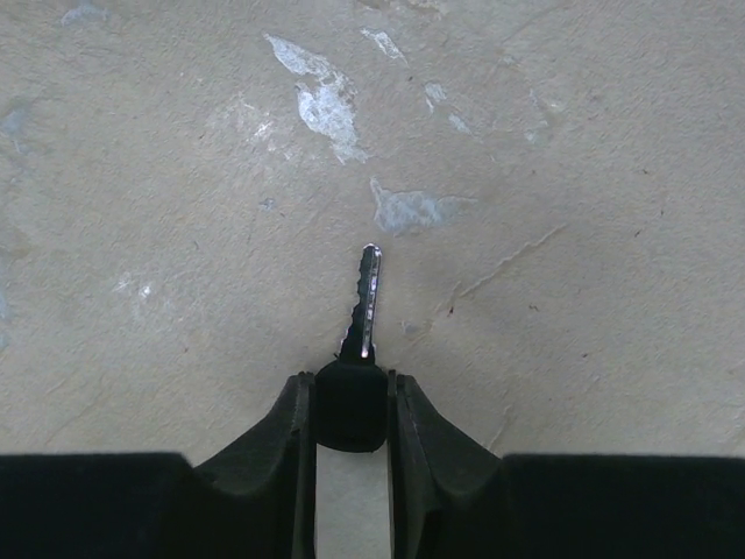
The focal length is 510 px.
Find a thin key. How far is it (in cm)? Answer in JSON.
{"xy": [355, 348], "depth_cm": 15.2}
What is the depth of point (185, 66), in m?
0.143
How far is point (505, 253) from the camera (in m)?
0.148
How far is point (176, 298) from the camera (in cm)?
15.4
